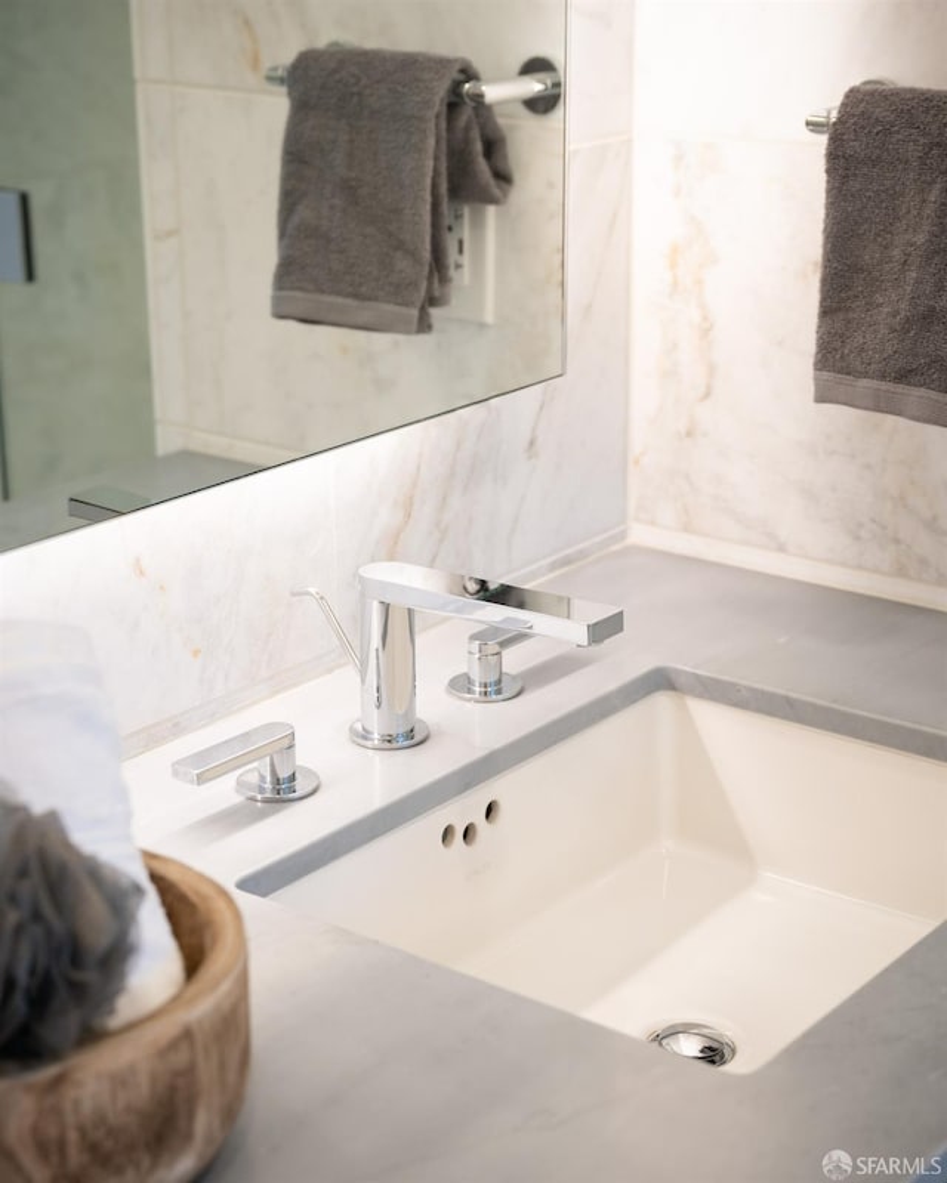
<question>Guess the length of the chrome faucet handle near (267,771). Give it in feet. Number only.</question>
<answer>0.3</answer>
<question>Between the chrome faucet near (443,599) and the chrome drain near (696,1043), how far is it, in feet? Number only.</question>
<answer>1.0</answer>
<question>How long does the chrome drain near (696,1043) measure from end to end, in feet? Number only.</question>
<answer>0.2</answer>
